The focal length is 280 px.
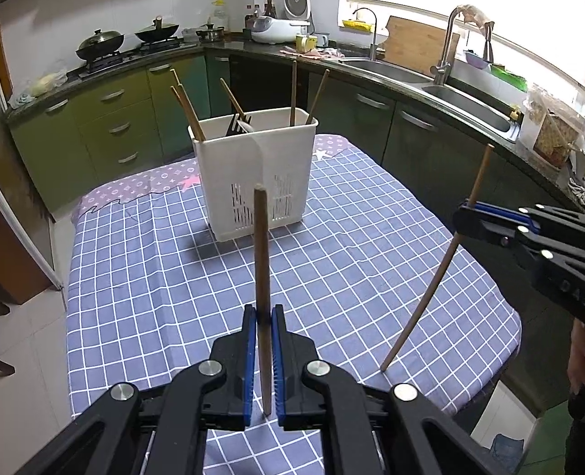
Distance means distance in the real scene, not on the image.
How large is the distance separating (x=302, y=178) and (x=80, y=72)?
6.104ft

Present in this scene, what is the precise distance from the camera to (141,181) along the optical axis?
475mm

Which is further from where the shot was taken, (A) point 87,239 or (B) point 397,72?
(B) point 397,72

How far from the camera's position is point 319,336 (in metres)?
0.295

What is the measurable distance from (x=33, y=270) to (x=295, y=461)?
1415 mm

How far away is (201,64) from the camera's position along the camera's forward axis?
57.39 inches

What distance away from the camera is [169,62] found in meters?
1.309

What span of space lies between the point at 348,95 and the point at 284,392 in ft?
3.452

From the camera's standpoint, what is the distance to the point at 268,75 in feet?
3.849

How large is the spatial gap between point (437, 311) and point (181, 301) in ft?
1.067

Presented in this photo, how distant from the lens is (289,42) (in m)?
1.328

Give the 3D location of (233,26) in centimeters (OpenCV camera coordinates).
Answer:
(-40.9, -166.9, 170.1)

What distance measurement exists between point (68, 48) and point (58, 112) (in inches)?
25.72

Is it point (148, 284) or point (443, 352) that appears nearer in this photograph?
point (443, 352)

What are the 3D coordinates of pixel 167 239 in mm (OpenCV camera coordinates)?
(-180, 3, 376)

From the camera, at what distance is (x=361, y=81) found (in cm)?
85.5

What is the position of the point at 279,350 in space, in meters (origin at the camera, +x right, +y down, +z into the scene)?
(-0.004, 0.038, 0.089)

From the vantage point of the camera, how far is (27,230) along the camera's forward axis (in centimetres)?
85.9

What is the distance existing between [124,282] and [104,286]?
1.27 inches

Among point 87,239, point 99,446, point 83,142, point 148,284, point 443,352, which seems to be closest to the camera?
point 99,446

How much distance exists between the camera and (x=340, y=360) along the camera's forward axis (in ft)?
0.905

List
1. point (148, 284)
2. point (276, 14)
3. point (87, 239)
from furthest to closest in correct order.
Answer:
point (276, 14) > point (87, 239) > point (148, 284)

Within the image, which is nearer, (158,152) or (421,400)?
(421,400)
